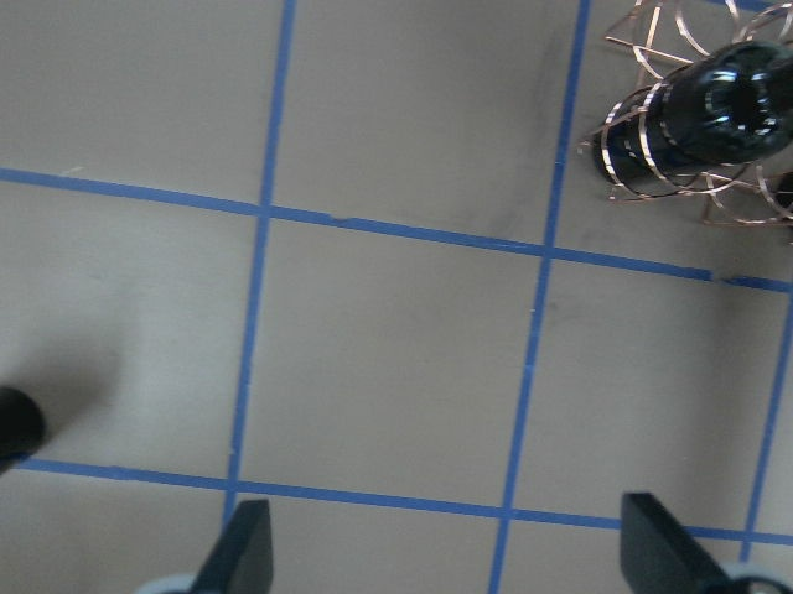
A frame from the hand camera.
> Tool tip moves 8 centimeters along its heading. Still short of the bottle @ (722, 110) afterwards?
yes
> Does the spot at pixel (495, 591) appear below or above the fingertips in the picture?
below
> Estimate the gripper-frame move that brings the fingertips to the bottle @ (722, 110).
right: 17.5 centimeters, up: 15.0 centimeters, forward: 18.4 centimeters
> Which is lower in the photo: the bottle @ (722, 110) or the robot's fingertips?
the robot's fingertips
